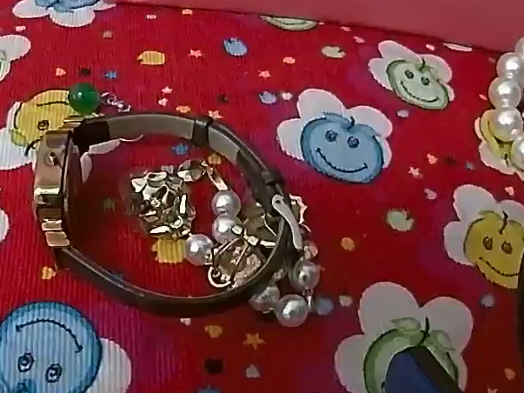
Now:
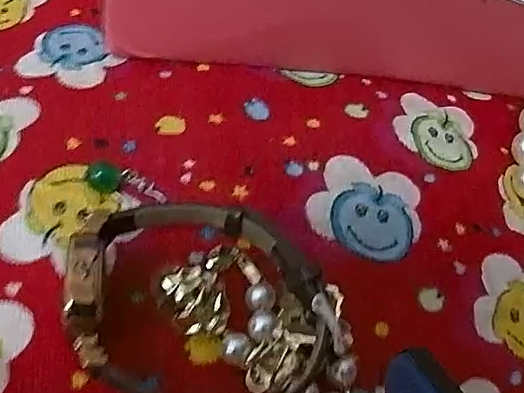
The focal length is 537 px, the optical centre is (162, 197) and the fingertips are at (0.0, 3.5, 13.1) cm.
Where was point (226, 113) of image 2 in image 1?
[206, 49]
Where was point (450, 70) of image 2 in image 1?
[429, 22]
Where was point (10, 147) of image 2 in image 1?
[1, 75]
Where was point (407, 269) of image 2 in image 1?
[376, 191]
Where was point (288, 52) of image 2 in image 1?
[270, 0]
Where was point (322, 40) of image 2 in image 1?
out of view
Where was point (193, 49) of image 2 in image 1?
out of view
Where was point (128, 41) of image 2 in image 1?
out of view
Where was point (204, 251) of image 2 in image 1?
[175, 165]
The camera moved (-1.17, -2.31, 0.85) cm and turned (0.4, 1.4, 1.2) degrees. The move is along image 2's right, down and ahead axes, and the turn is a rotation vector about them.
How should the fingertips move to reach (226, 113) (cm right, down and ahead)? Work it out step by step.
In image 1: (206, 49)
Lens distortion: small
Without the rotation = (206, 49) rotated by (-0.4, -1.4, -1.2) degrees = (190, 53)
Shift in y = 53 - 113 = -60 px
Pixels from centre = 53 - 197 = -144 px
Depth = (focal length × move down - pixels from centre × move ahead) / shift = (537 × (-2.31) - (-144) × 0.85) / (-60) = (-1240.47 - (-122.4)) / (-60) = -1118.07 / (-60) = 18.6 cm
Right of the camera = (x - centre x) × depth / focal length = (226 - 162) × 18.6 / 537 = 2.2 cm
Down from the camera = (y - centre y) × depth / focal length = (113 - 197) × 18.6 / 537 = -2.9 cm
Offset = (right, down, depth) - fingertips = (2.2, -2.9, 18.6) - (0.0, 3.5, 13.1) = (2.2, -6.4, 5.5) cm
Between the fingers? no
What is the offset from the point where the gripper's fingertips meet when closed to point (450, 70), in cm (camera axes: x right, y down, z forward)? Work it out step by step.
In image 1: (429, 22)
Lens distortion: too large to triangulate
Depth ≈ 18.7 cm
Right of the camera ≈ 11.4 cm
Down from the camera ≈ -5.0 cm
Offset = (right, down, depth) - fingertips = (11.4, -5.0, 18.7) - (0.0, 3.5, 13.1) = (11.4, -8.5, 5.6) cm
Between the fingers? no
